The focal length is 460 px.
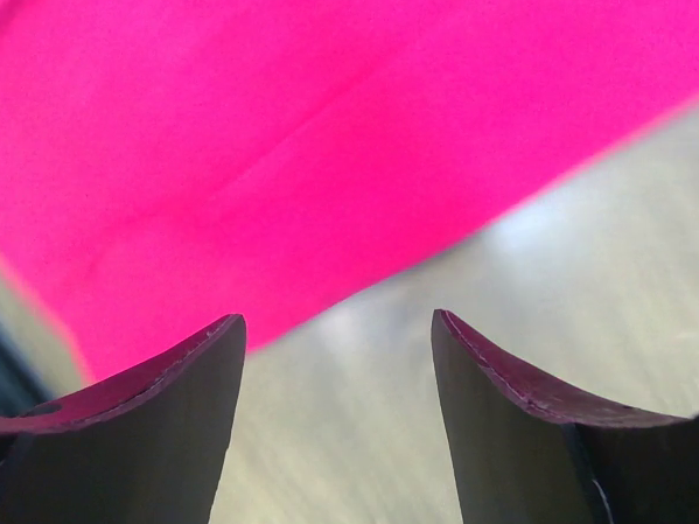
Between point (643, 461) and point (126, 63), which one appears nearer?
point (643, 461)

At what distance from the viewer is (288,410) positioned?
23.9 cm

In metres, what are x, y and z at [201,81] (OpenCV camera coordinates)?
(-0.063, -0.077, 0.196)

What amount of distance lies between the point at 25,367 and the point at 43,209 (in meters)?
0.096

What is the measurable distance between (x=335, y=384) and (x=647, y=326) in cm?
14.6

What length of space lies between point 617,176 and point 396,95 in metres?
0.097

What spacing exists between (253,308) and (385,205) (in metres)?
0.080

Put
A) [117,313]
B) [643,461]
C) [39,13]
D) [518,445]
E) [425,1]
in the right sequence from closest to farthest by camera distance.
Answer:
1. [643,461]
2. [518,445]
3. [425,1]
4. [39,13]
5. [117,313]

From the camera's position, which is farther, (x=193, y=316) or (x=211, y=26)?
(x=193, y=316)

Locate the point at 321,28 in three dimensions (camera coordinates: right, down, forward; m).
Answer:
(-0.011, -0.093, 0.184)

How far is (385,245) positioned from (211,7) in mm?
122

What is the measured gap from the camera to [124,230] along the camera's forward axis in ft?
0.721

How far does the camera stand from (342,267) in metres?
0.211

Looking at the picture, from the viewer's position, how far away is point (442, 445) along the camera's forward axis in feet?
0.764

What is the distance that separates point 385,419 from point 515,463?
0.166 metres

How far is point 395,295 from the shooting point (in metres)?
0.213

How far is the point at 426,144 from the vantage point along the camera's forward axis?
0.625ft

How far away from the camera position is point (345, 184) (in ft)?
0.656

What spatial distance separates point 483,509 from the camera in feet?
0.306

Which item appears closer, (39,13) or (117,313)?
(39,13)

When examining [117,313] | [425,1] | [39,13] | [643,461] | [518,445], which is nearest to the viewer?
[643,461]

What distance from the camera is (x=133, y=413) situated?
75 mm

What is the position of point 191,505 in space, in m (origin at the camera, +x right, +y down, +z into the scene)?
(-0.035, 0.054, 0.100)
